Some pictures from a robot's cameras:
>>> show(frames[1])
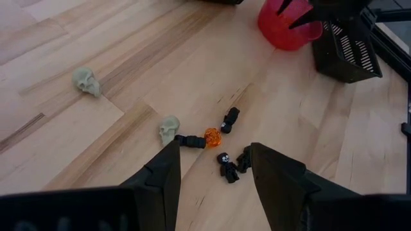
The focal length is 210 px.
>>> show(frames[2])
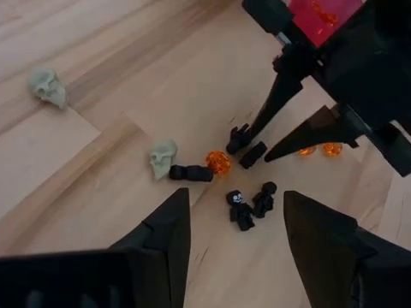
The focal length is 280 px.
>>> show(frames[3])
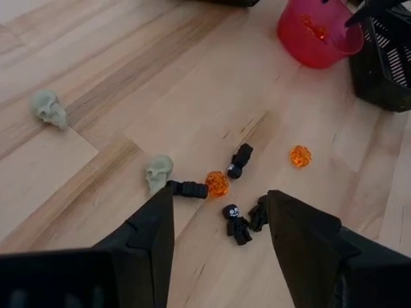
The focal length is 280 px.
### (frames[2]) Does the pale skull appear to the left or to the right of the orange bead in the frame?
Left

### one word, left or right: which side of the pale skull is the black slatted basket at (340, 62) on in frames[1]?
Right

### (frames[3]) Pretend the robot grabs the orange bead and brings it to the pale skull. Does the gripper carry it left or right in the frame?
Left

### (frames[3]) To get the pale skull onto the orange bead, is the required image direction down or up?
Down

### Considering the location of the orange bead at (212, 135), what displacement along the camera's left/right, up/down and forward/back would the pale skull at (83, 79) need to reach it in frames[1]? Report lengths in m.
Right: 0.129 metres; down: 0.058 metres; forward: 0.038 metres

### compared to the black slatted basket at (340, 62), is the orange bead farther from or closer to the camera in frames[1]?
Closer

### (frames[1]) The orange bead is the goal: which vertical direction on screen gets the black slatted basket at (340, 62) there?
Down

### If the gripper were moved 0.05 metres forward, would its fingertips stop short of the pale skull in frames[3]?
Yes

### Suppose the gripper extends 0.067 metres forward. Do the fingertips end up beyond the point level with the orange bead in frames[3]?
No

